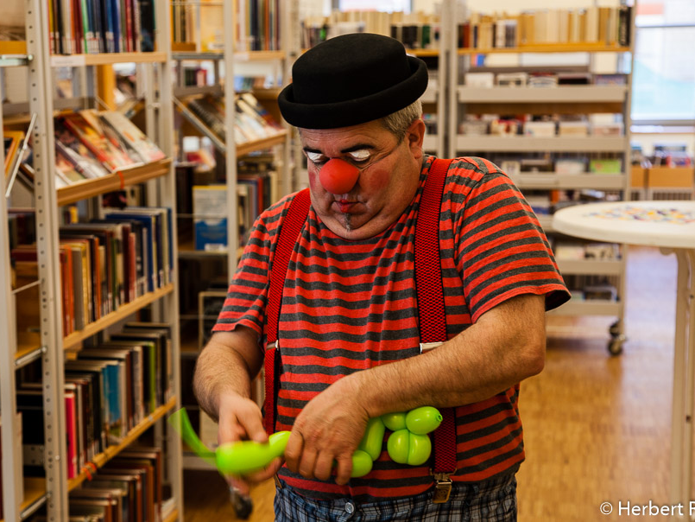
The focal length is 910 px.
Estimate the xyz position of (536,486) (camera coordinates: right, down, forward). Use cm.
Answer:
(73, 87, 351)

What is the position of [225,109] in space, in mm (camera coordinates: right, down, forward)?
(-451, -562, 3370)

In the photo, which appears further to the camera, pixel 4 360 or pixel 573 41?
pixel 573 41

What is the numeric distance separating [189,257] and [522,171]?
8.72ft

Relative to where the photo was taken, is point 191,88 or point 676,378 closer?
point 676,378

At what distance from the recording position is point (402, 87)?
4.14ft

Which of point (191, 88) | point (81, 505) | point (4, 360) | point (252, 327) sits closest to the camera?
point (252, 327)

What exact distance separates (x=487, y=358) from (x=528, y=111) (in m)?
4.57

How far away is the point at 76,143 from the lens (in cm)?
245

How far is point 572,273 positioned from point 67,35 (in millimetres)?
3834

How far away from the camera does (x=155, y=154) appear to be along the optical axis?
112 inches

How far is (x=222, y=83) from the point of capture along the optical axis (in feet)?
14.7

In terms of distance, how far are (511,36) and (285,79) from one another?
173 centimetres

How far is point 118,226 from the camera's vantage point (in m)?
2.67

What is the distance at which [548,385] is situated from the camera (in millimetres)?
4807

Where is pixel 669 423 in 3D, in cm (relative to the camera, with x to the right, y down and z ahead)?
(148, 74, 420)

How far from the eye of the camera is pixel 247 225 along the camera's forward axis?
12.0 feet

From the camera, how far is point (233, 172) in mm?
3318

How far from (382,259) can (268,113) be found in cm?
301

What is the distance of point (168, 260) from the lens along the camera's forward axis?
3012 millimetres

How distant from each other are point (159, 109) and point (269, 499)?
150 cm

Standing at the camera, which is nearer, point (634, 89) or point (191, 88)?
point (191, 88)

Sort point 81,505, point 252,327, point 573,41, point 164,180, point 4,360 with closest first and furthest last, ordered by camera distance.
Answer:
point 252,327
point 4,360
point 81,505
point 164,180
point 573,41
